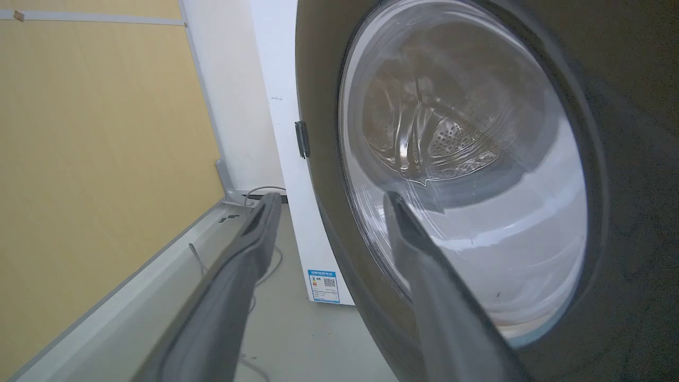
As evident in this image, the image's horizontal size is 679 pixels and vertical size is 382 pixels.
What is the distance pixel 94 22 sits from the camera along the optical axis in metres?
0.620

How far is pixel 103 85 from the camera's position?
65.8 cm

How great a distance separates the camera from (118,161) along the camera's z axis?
711 millimetres

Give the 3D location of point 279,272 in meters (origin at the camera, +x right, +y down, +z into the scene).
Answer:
(-0.179, 0.279, 0.808)

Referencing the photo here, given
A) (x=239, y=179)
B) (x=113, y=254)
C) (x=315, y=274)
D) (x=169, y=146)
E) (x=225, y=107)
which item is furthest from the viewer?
(x=239, y=179)

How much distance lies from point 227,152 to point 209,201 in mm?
224

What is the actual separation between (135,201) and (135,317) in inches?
13.26

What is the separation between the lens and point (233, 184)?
1.188 metres

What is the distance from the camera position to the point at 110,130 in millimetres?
686

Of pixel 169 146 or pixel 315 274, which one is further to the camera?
pixel 169 146

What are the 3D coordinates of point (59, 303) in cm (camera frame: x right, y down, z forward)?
(-67.7, 29.2, 58.6)

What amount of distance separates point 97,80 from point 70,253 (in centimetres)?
44.6

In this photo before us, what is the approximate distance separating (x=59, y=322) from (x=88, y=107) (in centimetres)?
53.9

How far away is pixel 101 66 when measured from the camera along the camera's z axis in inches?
25.46

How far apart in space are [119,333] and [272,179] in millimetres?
713

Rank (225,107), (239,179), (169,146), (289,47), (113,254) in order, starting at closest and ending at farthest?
(289,47)
(113,254)
(169,146)
(225,107)
(239,179)

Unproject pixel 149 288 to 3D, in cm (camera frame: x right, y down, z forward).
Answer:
(-60.8, 33.8, 81.7)

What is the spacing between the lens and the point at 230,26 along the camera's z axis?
2.868 ft

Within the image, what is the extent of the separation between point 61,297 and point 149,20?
2.647 ft

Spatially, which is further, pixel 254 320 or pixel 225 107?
pixel 225 107

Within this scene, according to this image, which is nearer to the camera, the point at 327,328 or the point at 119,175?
the point at 327,328

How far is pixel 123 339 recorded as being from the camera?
0.654 meters

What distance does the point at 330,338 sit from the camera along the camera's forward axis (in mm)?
599
